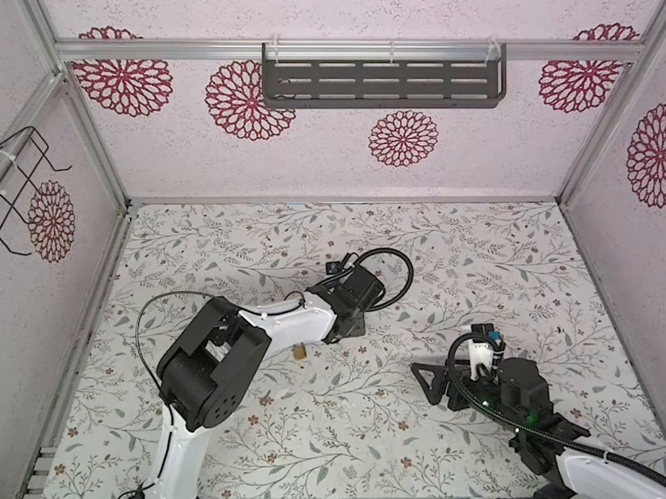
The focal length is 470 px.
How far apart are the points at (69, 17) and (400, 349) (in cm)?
92.7
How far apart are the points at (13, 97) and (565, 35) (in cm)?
106.9
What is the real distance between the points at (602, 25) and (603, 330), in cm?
62.5
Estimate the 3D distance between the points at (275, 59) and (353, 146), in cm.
30.5
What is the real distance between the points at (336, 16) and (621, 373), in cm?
90.5
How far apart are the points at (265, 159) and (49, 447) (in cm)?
75.9
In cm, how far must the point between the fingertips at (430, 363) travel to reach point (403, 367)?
9.2
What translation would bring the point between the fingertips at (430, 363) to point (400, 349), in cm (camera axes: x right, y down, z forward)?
-4.0, -0.3, 10.0
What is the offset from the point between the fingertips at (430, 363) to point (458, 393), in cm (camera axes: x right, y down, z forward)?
2.2, 2.3, -10.4
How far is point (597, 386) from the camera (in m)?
0.917
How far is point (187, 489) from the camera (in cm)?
63.4
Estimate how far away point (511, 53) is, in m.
0.928
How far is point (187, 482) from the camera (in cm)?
62.9
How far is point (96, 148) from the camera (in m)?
1.117
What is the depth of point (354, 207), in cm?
122.9
